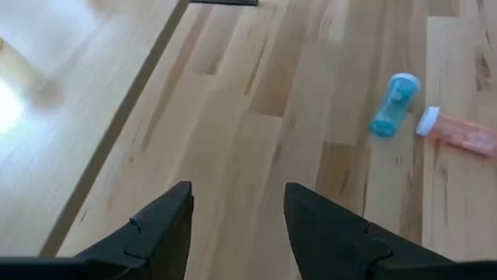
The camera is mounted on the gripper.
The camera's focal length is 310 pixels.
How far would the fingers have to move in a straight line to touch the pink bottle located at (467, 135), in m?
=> about 0.267 metres
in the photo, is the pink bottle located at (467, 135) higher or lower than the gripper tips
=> higher
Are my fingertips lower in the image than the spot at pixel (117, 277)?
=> no
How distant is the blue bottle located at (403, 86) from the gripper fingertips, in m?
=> about 0.263 metres
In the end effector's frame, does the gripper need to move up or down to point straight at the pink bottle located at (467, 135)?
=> down
